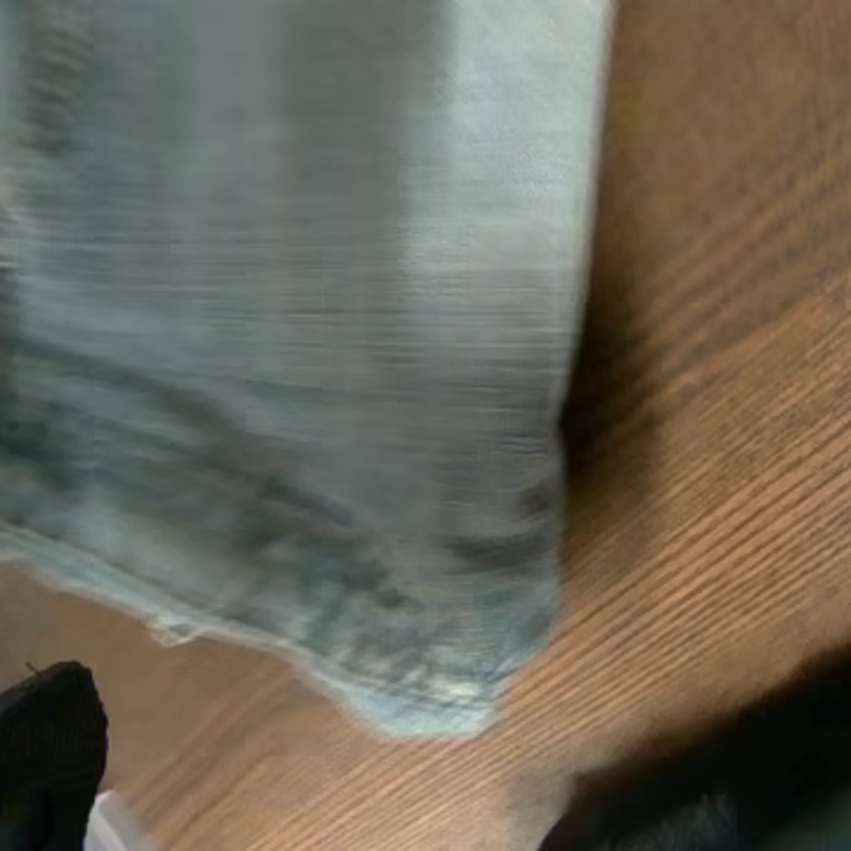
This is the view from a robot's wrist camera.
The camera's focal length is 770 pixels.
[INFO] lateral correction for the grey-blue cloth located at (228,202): left
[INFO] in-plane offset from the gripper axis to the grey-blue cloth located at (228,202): 0.053 m left, 0.045 m up
